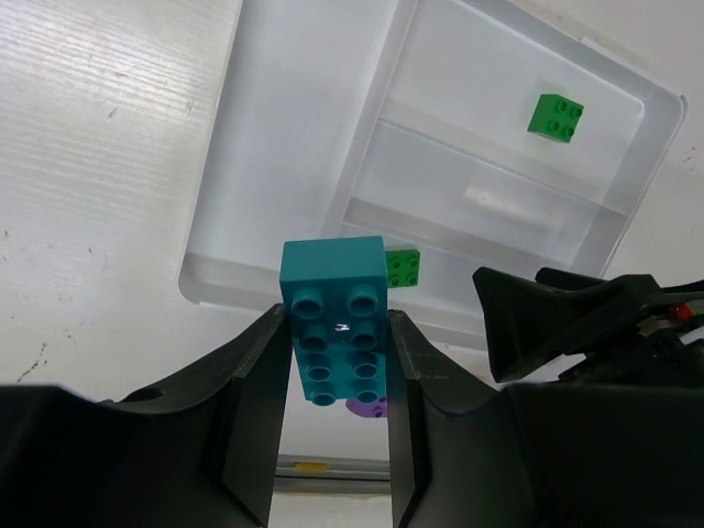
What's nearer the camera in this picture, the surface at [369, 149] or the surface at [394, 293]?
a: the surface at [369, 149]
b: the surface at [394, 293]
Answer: a: the surface at [369, 149]
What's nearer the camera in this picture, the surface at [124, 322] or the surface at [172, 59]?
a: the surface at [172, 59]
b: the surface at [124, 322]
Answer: a: the surface at [172, 59]
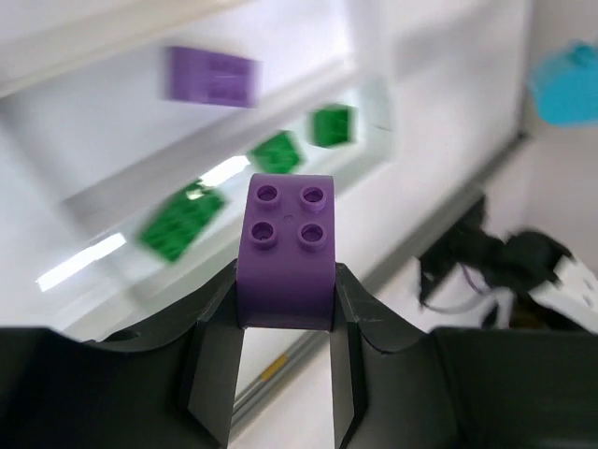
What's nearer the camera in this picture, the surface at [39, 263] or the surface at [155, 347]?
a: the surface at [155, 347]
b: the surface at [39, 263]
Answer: a: the surface at [155, 347]
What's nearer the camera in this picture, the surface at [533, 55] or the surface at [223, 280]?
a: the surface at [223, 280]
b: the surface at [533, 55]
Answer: a: the surface at [223, 280]
